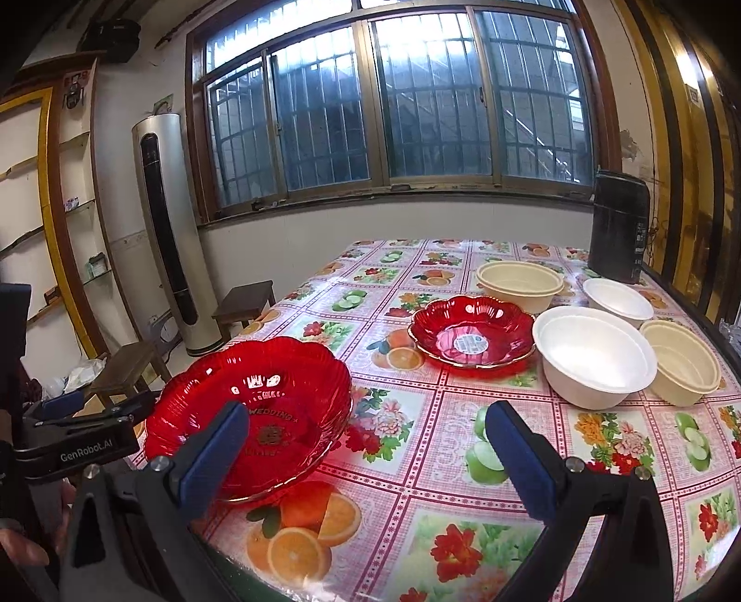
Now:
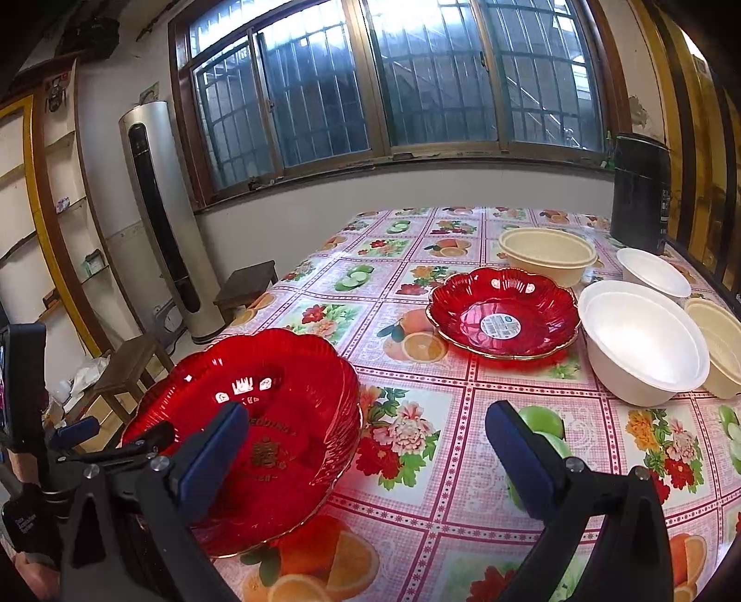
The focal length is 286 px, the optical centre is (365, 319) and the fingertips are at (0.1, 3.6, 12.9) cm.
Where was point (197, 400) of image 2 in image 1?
[212, 392]
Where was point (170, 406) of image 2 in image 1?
[188, 396]
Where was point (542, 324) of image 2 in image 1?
[507, 343]
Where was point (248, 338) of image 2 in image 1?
[260, 343]
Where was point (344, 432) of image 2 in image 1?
[337, 419]
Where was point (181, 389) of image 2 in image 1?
[200, 382]
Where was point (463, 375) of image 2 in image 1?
[435, 381]
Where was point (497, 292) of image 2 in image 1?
[471, 316]
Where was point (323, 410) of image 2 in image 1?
[321, 402]
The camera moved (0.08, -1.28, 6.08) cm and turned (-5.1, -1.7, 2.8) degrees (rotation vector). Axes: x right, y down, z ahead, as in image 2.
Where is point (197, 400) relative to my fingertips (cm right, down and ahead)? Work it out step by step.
Same point in image 1: (212, 392)
Lens distortion: too large to triangulate
Estimated depth: about 21.7 cm
Right of the camera: about -15.2 cm
Down from the camera: about 7.3 cm
Offset = (right, down, depth) - fingertips = (-15.2, 7.3, 21.7) - (0.1, 3.6, 12.9) = (-15.3, 3.7, 8.8) cm
Would the fingertips close on that exact spot? no
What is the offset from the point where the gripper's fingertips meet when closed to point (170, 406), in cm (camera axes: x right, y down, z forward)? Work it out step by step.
Same point in image 1: (188, 396)
Lens distortion: too large to triangulate
Estimated depth: about 20.0 cm
Right of the camera: about -17.3 cm
Down from the camera: about 7.7 cm
Offset = (right, down, depth) - fingertips = (-17.3, 7.7, 20.0) - (0.1, 3.6, 12.9) = (-17.4, 4.1, 7.1) cm
Would the fingertips close on that exact spot? no
